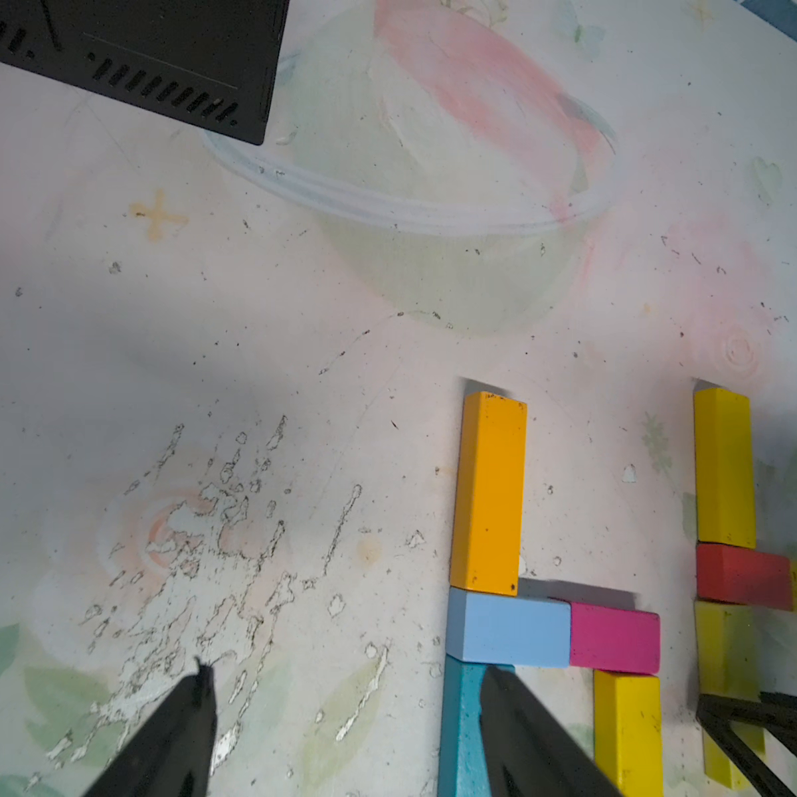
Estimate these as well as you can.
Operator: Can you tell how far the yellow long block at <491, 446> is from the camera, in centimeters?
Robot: 21.8
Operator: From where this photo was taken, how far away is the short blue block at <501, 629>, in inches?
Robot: 8.1
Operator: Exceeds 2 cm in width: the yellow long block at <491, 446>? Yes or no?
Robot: yes
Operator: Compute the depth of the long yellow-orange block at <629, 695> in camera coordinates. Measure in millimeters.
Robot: 224
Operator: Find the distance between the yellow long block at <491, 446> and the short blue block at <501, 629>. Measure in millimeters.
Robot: 79
